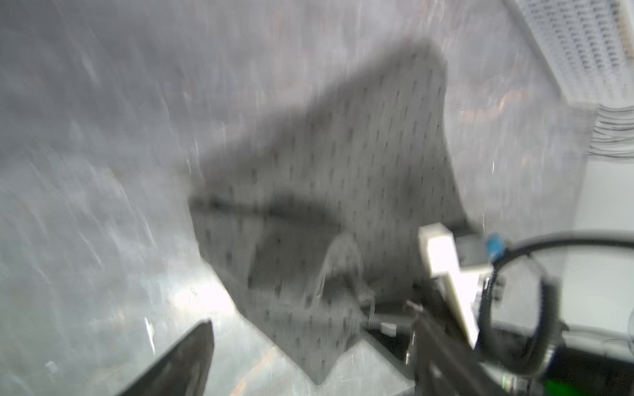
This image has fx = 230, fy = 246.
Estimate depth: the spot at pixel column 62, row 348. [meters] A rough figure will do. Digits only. 0.16
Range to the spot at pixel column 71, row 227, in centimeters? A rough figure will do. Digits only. 15
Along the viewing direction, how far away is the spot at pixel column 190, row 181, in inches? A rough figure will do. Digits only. 7
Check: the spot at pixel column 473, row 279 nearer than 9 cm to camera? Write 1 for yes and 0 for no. 0
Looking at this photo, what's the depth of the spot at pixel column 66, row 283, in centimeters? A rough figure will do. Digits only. 16
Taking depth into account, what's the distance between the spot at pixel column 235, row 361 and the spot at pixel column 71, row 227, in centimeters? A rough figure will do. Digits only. 17
